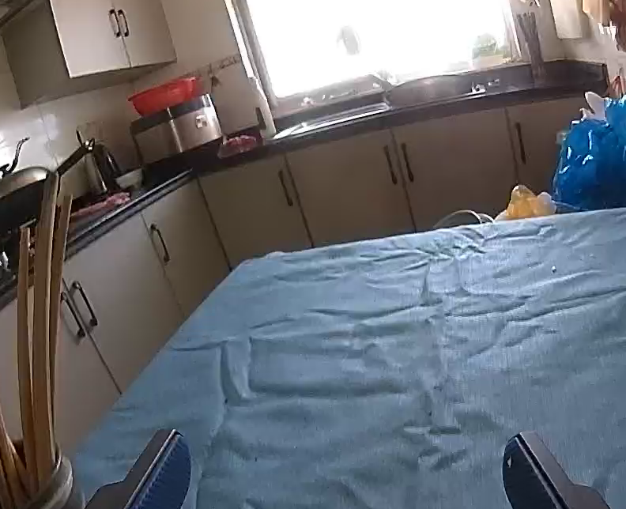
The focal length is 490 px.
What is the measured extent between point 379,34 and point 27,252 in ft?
6.041

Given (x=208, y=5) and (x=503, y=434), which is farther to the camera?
(x=208, y=5)

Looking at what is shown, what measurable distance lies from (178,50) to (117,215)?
117.5 cm

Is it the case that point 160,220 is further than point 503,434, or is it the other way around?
point 160,220

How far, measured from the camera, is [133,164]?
2077 mm

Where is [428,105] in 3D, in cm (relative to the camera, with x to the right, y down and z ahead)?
(34.7, -46.6, 142.3)

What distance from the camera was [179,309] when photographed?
1518 millimetres

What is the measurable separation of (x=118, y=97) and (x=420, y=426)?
7.338 ft

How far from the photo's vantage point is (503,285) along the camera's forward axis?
43.6 cm

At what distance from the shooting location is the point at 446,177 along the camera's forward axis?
1.485 m

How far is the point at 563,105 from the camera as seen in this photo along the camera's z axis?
1281 mm

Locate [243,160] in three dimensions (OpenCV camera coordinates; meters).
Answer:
(-0.244, -0.328, 1.663)

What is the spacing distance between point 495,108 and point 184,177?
1.054m

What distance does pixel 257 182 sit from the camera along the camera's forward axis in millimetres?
1677

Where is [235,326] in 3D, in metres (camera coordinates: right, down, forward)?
(-0.083, 0.076, 0.513)

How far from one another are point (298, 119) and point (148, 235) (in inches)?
36.28

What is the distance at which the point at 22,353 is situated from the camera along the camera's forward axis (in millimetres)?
222

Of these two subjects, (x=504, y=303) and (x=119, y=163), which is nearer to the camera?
(x=504, y=303)

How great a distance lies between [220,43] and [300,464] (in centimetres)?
211.8

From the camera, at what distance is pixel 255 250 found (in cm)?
178.9

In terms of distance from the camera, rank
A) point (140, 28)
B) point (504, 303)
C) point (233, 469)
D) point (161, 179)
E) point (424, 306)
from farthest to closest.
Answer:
1. point (140, 28)
2. point (161, 179)
3. point (424, 306)
4. point (504, 303)
5. point (233, 469)

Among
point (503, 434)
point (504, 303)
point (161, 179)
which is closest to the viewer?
point (503, 434)

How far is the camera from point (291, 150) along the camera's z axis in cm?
159.8
